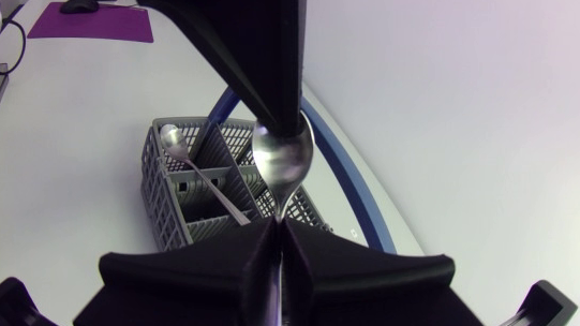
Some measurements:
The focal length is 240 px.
Which one's nearer, the spot at pixel [124, 61] or the spot at pixel [310, 58]?
Answer:
the spot at pixel [124, 61]
Compute the depth of the spot at pixel [375, 49] in camera coordinates. Answer in centimeters.
Answer:
67.8 cm
i need the depth for the spot at pixel [86, 131]
Answer in centimeters.
Answer:
25.9 cm
